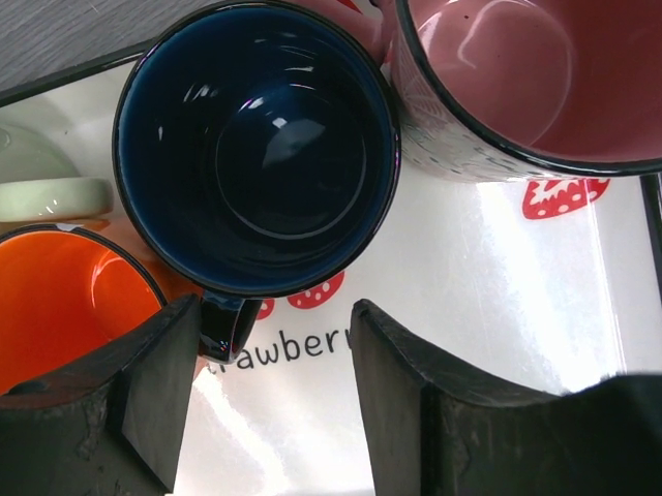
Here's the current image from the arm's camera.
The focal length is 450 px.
[request] If you spun the picture half a turn, which of the orange mug at (x=63, y=284) or the navy mug at (x=259, y=126) would sit lower in the frame?
[reply] the navy mug
[request] Someone faces the lens and wants the navy mug at (x=259, y=126). Starting from the orange mug at (x=63, y=284), which way should they reach, their right or left?
[reply] left
[request] To shift the view from the navy mug at (x=259, y=126) toward the orange mug at (x=63, y=284), should the camera pan left or right?
[reply] left
[request] Ranking the objects by how close they appear to the image's bottom edge, closest first, does the navy mug at (x=259, y=126) rank above the orange mug at (x=63, y=284)?
[reply] no
